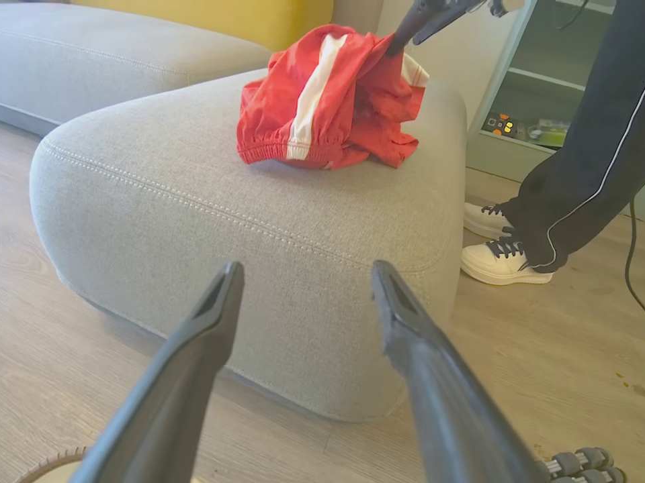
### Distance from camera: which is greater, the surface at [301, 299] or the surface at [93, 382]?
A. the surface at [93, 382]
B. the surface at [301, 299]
A.

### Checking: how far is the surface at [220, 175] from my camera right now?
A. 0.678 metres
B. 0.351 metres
B.

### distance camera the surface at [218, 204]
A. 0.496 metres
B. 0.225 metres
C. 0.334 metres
C.

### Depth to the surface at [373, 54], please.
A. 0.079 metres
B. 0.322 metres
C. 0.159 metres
B.

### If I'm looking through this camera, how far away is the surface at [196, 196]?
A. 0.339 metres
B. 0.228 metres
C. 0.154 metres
A.

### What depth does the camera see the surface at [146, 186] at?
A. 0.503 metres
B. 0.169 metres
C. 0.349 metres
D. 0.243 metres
C.

